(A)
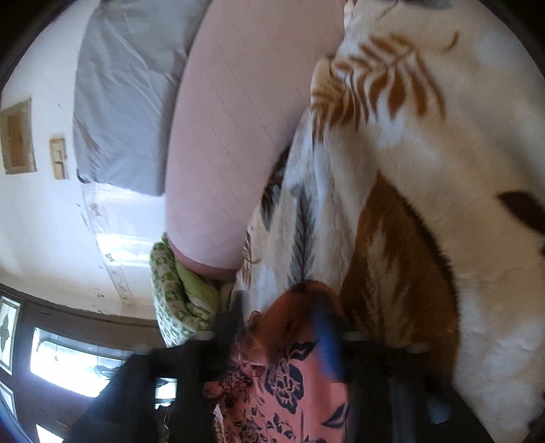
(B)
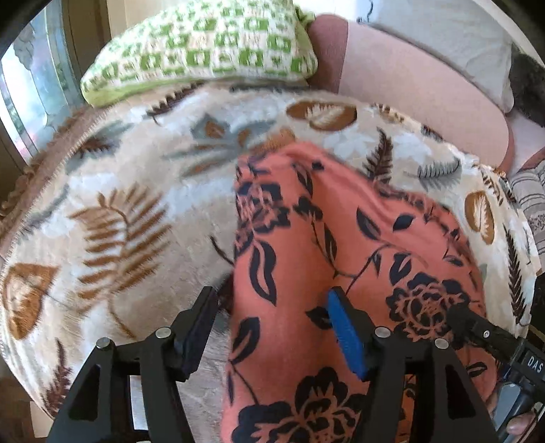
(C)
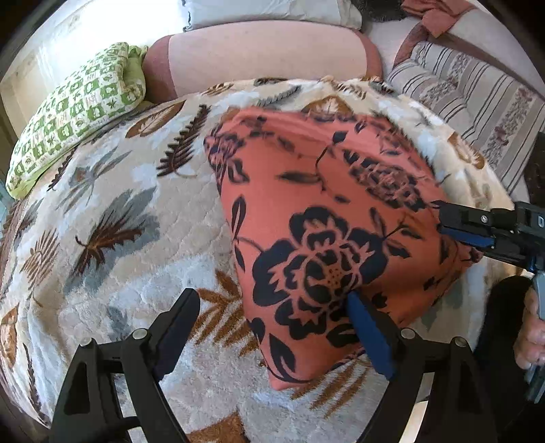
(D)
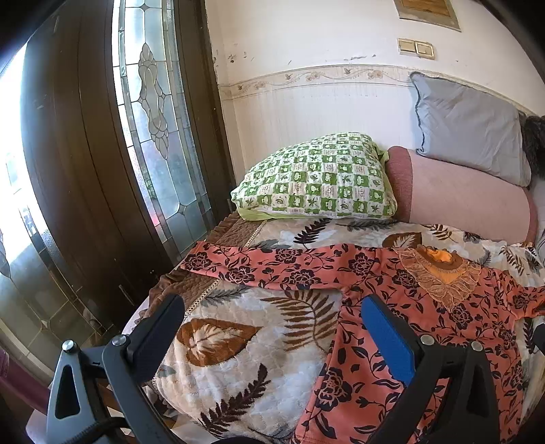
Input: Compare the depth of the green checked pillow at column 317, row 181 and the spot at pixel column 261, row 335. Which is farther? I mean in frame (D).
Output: green checked pillow at column 317, row 181
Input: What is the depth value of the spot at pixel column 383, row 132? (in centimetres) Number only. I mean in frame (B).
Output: 34.4
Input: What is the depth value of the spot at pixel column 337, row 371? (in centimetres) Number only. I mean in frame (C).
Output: 12.6
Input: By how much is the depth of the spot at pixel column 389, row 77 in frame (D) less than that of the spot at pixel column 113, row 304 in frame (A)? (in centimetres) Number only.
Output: 43.7
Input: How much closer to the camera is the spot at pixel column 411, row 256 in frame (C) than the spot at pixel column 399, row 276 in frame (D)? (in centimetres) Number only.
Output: 29.7
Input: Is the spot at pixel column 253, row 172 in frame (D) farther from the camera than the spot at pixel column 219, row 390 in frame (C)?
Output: Yes
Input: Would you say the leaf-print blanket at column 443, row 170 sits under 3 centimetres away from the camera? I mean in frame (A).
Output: No
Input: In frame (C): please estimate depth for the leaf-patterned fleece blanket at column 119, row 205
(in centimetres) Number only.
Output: 22.2
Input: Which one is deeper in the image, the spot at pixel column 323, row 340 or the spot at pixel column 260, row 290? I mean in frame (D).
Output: spot at pixel column 260, row 290
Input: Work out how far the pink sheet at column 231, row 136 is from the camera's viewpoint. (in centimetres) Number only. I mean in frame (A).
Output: 28.4
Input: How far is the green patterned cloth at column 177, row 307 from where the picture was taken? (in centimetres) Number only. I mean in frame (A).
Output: 48.7
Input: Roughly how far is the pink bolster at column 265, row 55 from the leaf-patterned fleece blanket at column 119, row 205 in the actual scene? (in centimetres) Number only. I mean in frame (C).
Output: 54.6
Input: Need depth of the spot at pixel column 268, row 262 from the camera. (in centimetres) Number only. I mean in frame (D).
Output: 52.5
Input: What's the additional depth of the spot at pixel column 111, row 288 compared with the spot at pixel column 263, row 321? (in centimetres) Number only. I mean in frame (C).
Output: 5.6
